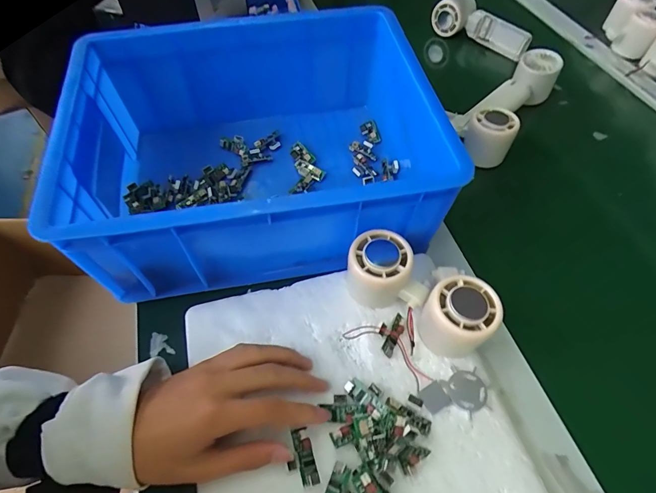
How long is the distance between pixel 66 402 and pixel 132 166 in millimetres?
279

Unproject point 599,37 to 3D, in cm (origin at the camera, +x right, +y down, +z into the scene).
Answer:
(47.0, -36.1, 65.1)

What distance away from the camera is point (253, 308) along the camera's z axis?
350 millimetres

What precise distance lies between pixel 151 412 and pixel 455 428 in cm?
22.9

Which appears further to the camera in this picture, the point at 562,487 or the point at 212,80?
the point at 212,80

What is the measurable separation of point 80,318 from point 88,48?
103.0 centimetres

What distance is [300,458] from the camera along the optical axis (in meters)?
0.27

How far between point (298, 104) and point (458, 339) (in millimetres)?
342

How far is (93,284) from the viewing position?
42.98 inches

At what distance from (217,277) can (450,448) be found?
0.25 m

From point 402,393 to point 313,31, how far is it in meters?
0.37

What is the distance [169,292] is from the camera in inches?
14.08

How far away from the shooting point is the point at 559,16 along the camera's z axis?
0.69m

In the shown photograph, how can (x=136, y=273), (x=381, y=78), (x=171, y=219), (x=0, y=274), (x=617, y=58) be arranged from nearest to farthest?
(x=171, y=219) < (x=136, y=273) < (x=381, y=78) < (x=617, y=58) < (x=0, y=274)

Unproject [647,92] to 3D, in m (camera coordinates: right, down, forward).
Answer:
(0.489, -0.235, 0.575)

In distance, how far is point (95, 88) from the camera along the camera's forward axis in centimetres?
36.3

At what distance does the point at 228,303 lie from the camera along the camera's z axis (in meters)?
0.35

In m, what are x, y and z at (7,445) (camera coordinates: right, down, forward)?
(-0.228, 0.141, 0.253)

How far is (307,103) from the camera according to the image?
47.2cm

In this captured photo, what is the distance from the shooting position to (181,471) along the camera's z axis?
252 mm

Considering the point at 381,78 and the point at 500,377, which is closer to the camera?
the point at 500,377

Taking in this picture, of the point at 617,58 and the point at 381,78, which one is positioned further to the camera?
the point at 617,58

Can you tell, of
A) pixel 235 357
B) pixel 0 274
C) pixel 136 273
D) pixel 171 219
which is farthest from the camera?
pixel 0 274
